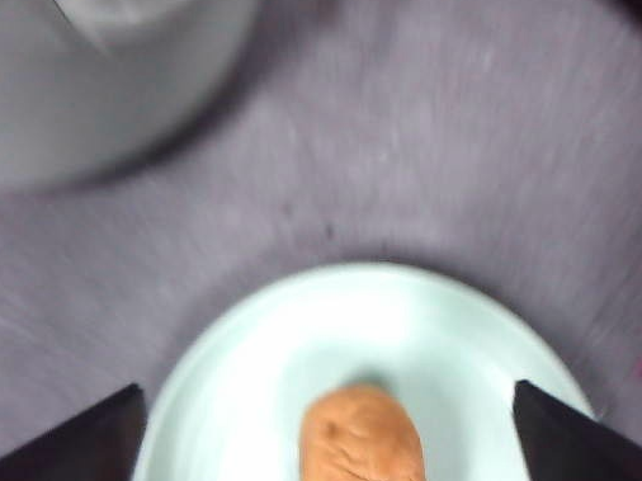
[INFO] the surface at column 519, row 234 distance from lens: 27.7 cm
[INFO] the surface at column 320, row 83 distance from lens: 30.8 cm
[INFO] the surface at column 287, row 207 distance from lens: 29.3 cm
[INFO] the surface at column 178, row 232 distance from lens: 29.6 cm
